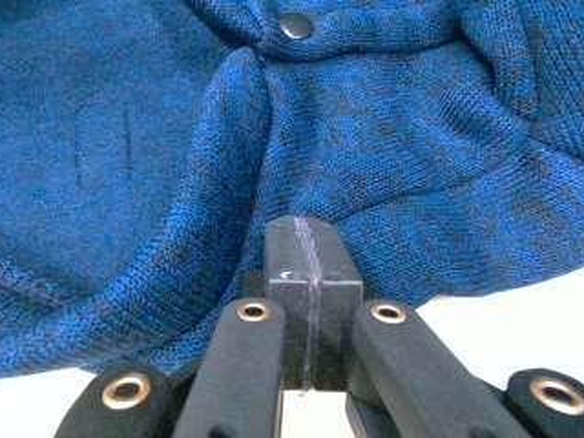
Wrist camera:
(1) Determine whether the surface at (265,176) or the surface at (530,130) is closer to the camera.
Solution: the surface at (265,176)
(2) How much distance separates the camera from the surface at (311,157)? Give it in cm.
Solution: 12.6 cm
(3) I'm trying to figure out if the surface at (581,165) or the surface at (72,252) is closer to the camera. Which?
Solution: the surface at (72,252)
